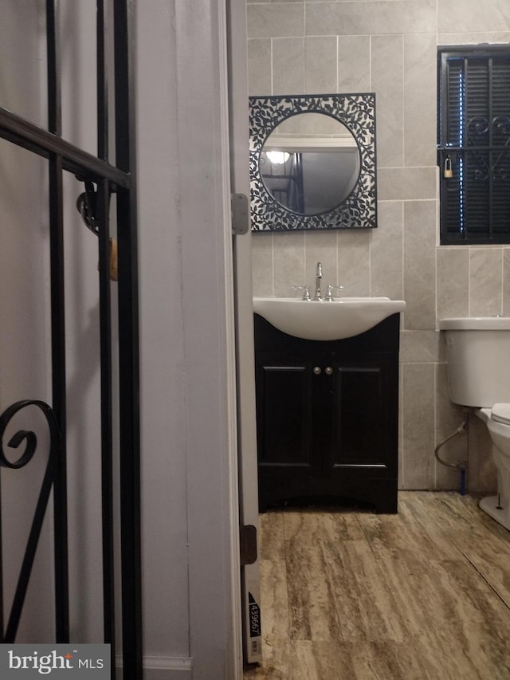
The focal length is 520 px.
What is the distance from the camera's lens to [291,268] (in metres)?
2.45

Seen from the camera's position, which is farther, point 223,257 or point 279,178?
point 279,178

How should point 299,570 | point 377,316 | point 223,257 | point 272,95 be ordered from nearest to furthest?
point 223,257 → point 299,570 → point 377,316 → point 272,95

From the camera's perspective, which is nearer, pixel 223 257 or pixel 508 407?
pixel 223 257

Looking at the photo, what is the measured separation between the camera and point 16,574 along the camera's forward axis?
92 centimetres

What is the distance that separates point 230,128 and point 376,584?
4.36ft

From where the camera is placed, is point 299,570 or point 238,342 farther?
point 299,570

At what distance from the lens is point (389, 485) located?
6.98 feet

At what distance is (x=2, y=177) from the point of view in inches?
32.8

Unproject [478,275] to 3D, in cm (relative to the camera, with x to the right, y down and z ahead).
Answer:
(104, -30, 243)

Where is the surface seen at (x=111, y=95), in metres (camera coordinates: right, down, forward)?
(-0.26, -0.44, 0.95)

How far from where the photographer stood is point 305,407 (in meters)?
2.15

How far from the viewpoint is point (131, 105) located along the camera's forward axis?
908 millimetres

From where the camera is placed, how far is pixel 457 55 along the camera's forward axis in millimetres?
2385

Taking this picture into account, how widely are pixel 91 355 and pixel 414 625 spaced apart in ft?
3.50

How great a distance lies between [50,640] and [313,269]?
6.04ft

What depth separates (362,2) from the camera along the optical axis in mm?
2355

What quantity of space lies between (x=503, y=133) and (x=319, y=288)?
1.10 m

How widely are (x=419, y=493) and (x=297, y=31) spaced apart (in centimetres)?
217

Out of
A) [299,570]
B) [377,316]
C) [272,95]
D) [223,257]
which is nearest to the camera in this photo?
[223,257]

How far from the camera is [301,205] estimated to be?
2420 mm

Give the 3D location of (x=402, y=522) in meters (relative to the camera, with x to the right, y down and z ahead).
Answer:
(0.58, 0.72, 2.05)

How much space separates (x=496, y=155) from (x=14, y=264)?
227 centimetres
